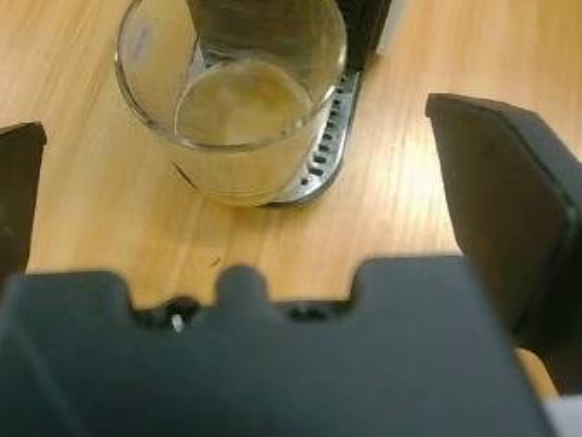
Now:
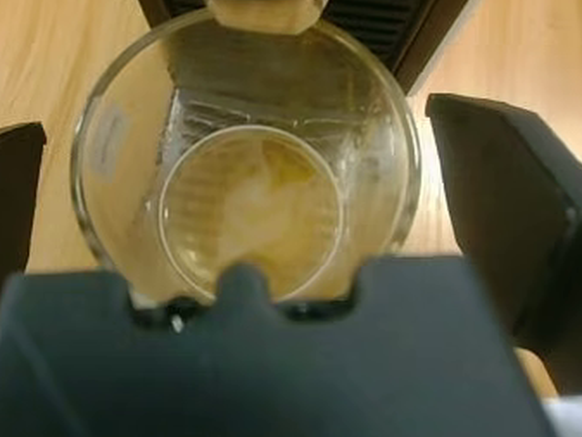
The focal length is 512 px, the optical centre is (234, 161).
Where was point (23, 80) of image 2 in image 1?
[78, 30]
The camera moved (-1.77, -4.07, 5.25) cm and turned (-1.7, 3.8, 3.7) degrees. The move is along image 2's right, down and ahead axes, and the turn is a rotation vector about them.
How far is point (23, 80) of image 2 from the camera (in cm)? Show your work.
Same point in image 1: (78, 30)
Lens distortion: small
Corrected for the turn = (78, 30) rotated by (1.7, -3.8, -3.7) degrees = (30, 22)
Disparity in y = 22 − 80 = -58 px
Pixels from centre = 22 − 161 = -139 px
Depth = (focal length × move down − pixels from centre × move ahead) ÷ disparity = (512 × (-4.07) − (-139) × 5.25) ÷ (-58) = (-2083.84 − (-729.75)) ÷ (-58) = -1354.09 ÷ (-58) = 23.3 cm
